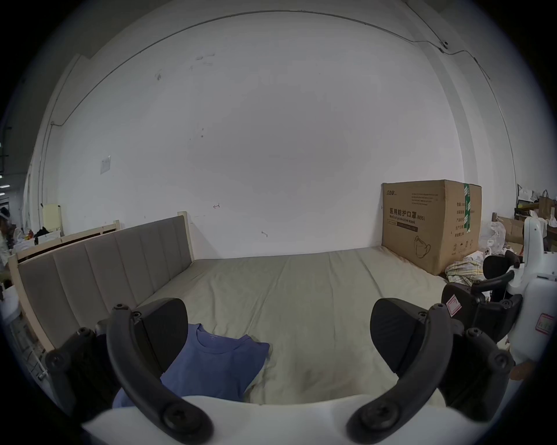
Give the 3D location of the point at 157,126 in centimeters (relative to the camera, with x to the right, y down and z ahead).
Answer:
(-101.9, -81.9, 98.8)

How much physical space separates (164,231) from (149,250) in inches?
6.74

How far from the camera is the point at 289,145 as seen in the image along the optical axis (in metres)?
1.06

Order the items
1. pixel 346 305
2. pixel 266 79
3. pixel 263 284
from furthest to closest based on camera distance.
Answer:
pixel 266 79 → pixel 263 284 → pixel 346 305

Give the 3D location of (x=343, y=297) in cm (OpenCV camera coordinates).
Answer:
(26.2, 30.3, 59.6)

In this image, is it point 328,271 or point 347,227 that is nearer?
point 328,271

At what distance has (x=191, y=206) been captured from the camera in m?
1.12

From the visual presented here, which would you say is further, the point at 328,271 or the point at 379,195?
the point at 379,195

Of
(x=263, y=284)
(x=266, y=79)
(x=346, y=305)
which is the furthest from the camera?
(x=266, y=79)

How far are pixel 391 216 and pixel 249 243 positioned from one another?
3.483ft

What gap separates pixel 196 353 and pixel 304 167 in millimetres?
1146

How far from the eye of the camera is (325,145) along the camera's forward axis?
1.06m

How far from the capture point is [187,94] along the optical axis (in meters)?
0.95

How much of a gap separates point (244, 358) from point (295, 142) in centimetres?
118.5

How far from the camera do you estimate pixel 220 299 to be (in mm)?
641

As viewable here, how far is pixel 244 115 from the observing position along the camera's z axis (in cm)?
101.4

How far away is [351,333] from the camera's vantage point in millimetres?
403

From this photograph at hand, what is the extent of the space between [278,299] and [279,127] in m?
1.07

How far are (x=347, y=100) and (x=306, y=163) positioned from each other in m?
0.65

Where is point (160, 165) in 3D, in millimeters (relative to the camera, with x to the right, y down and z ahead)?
(-943, -463, 1052)

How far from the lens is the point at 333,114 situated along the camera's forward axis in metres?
1.01

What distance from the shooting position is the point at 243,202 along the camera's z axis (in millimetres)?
1123

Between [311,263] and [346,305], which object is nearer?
[346,305]
